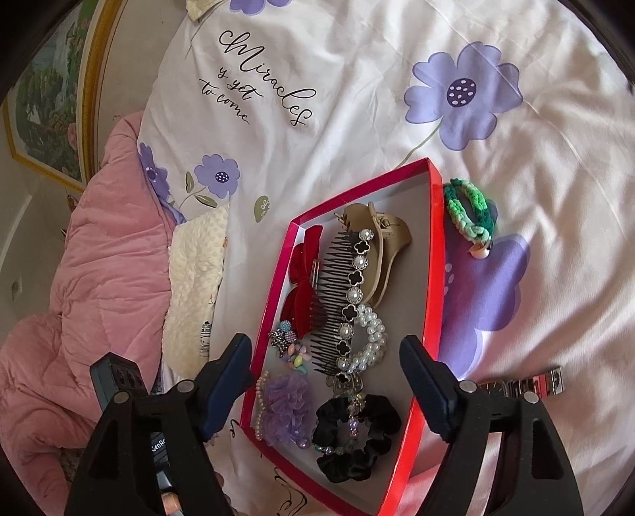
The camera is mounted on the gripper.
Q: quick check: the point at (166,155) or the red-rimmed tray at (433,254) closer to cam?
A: the red-rimmed tray at (433,254)
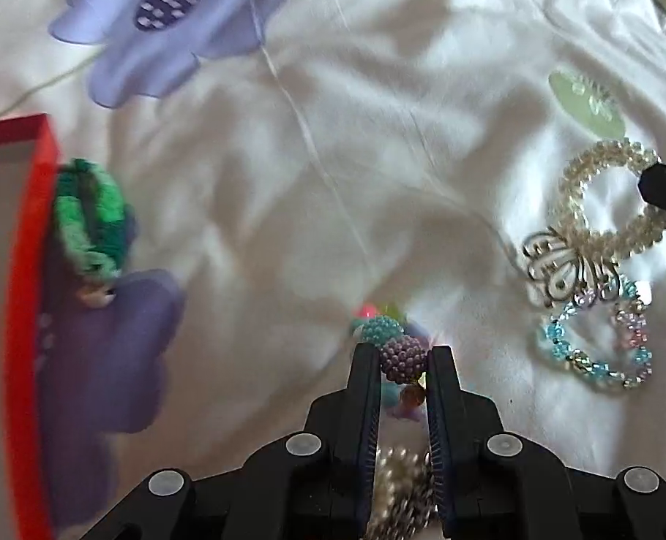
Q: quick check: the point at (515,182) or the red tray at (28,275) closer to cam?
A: the red tray at (28,275)
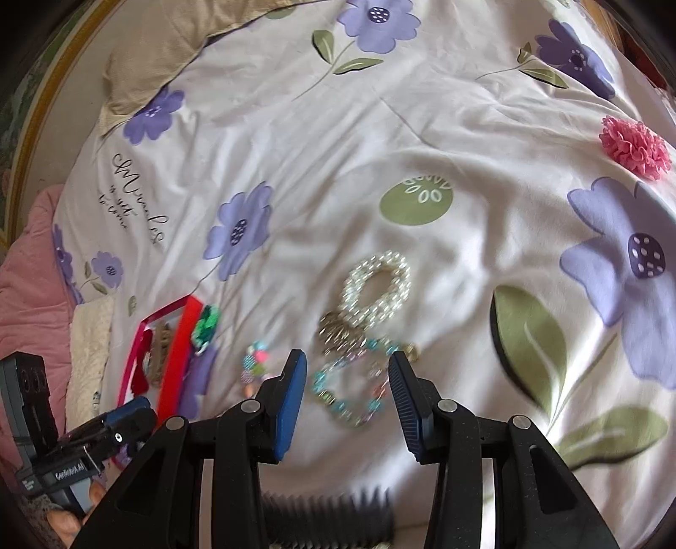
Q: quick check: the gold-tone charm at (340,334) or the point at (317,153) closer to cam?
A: the gold-tone charm at (340,334)
